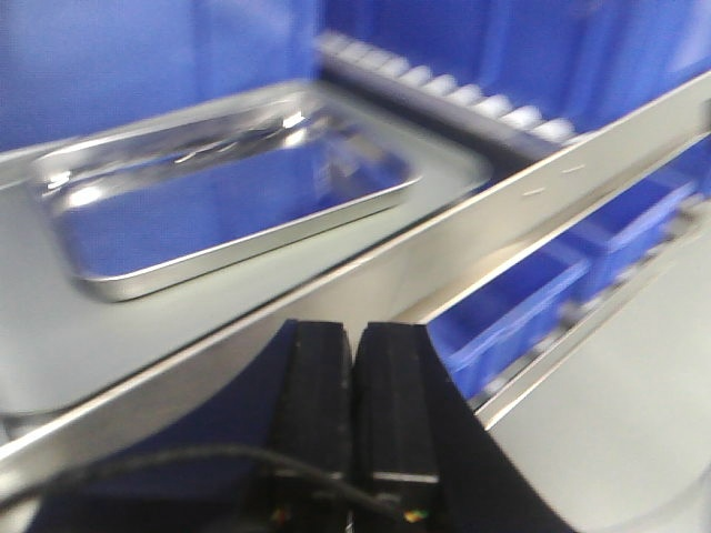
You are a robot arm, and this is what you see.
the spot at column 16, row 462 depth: 22.5cm
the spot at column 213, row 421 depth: 7.8cm
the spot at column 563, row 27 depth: 47.8cm
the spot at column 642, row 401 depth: 120.7cm
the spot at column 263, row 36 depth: 54.6cm
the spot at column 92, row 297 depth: 31.5cm
